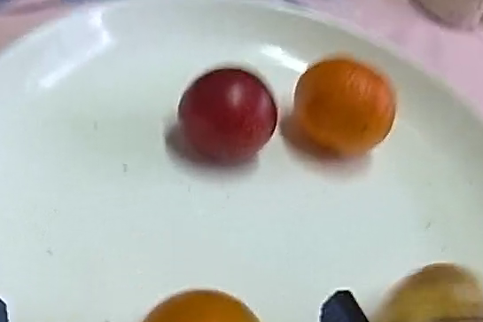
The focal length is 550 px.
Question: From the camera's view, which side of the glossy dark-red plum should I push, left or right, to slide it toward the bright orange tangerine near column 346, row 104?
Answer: Left

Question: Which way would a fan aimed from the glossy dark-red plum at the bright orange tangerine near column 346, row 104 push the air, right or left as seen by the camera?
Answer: Right

